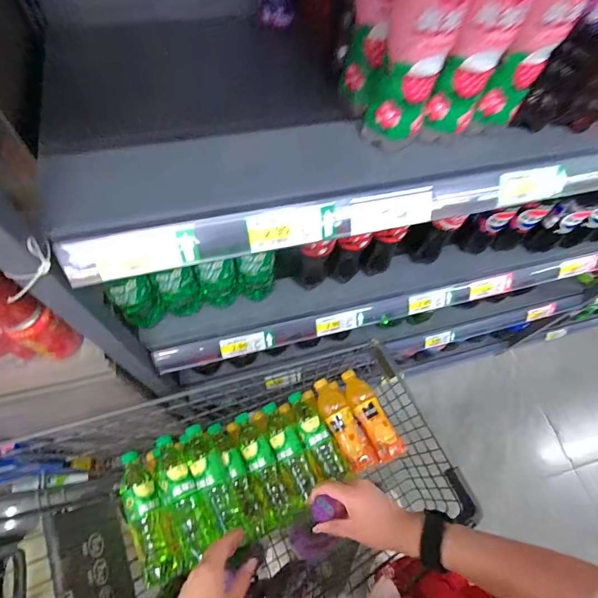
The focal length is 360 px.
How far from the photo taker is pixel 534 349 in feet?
4.680

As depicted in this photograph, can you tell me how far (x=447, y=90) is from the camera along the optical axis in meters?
0.375

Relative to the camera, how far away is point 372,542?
43.2cm

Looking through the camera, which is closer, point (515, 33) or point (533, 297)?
point (515, 33)

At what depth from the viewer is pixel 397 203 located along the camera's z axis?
0.399 m

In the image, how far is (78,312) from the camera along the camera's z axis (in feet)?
1.275

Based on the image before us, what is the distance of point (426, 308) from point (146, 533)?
2.217 ft

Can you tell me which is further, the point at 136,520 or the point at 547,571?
the point at 136,520

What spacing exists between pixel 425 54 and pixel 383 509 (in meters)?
0.489

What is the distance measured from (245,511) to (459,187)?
27.59 inches

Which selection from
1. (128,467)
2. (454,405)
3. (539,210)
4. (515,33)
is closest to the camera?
(515,33)

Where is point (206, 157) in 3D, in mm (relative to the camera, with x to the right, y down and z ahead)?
(-123, -188, 481)

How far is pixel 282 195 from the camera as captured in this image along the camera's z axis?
525 millimetres

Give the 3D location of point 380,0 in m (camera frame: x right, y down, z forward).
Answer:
(0.074, -0.274, 0.334)

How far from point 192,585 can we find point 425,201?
0.503 meters

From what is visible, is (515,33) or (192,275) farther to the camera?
(192,275)

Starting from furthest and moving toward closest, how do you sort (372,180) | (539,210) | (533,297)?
(533,297), (539,210), (372,180)

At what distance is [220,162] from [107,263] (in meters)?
0.222

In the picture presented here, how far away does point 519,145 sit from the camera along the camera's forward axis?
0.464 meters

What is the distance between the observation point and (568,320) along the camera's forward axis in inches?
53.20

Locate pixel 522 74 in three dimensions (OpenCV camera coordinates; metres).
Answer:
(0.231, -0.233, 0.376)

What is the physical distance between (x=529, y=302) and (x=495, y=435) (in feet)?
1.906

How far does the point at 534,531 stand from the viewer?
1.235 metres
